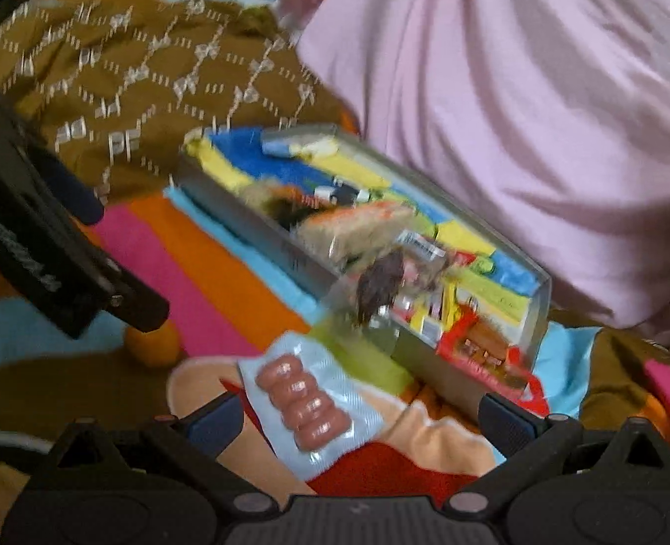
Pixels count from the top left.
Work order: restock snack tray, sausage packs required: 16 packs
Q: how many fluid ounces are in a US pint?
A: 16 fluid ounces
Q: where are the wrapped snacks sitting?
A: Most of them are in the open grey-sided tray on the colourful cloth.
Q: Quick check: how far is the sausage pack at (304, 406) from the red packet at (492, 359) (inches)? Digits only.
A: 5.2
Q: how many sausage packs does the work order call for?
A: 16 packs
Q: In the actual world, the orange at (155, 344) is how far from the pink sheet at (531, 110) (inches)? Digits only.
A: 21.1
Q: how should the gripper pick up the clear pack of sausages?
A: Grip it gently by the sides so the soft sausages don't get squashed and the film doesn't tear.
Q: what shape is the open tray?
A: It's a shallow rectangle with raised sides.
